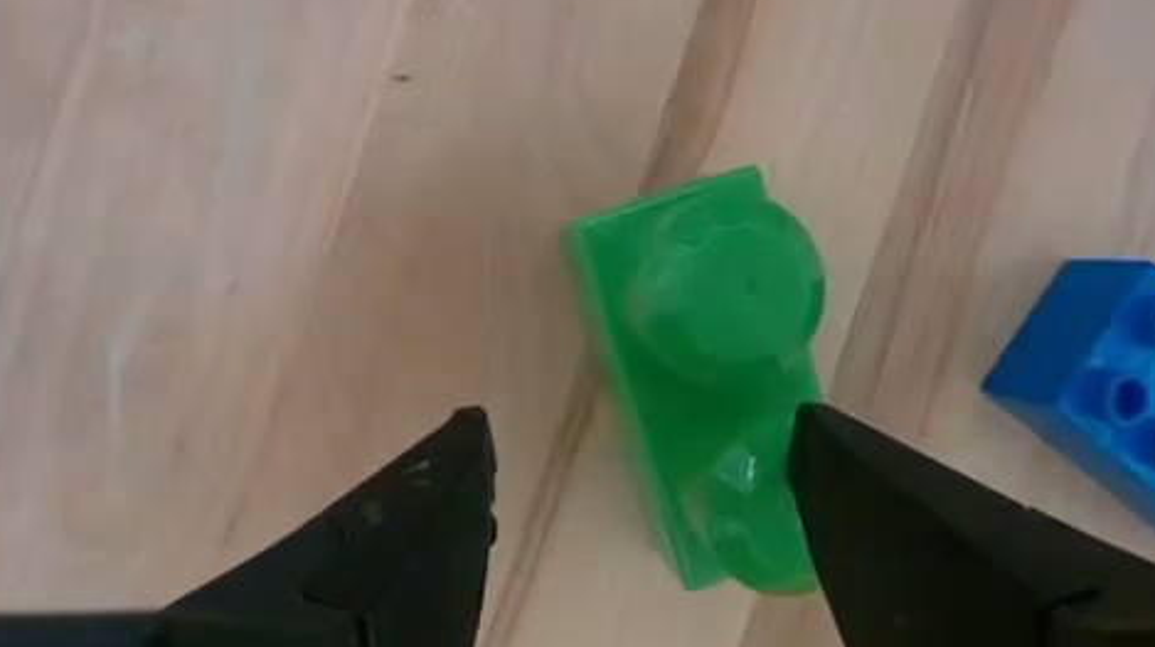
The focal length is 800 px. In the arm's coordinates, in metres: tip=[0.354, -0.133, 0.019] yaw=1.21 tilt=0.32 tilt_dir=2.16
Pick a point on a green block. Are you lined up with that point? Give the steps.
Green block: pixel (715, 291)
Spot straight below the gripper: (601, 419)
Offset right in the image ~ 0.007 m
Offset up in the image ~ 0.023 m
Image right, in the arm's axes = (cos(yaw), sin(yaw)) = (cos(1.21), sin(1.21)) = (0.353, 0.936)
Image up, in the arm's axes = (-sin(yaw), cos(yaw)) = (-0.936, 0.353)
Move = offset right * image right + offset up * image up = 0.007 * (0.353, 0.936) + 0.023 * (-0.936, 0.353) = (-0.019, 0.015) m
New position = tip + move = (0.354, -0.133) + (-0.019, 0.015) = (0.335, -0.118) m
Length of the move = sqrt((-0.019)**2 + 0.015**2) = 0.024 m
Lined up (within 0.02 m)? 0.024 >= 0.02, so no
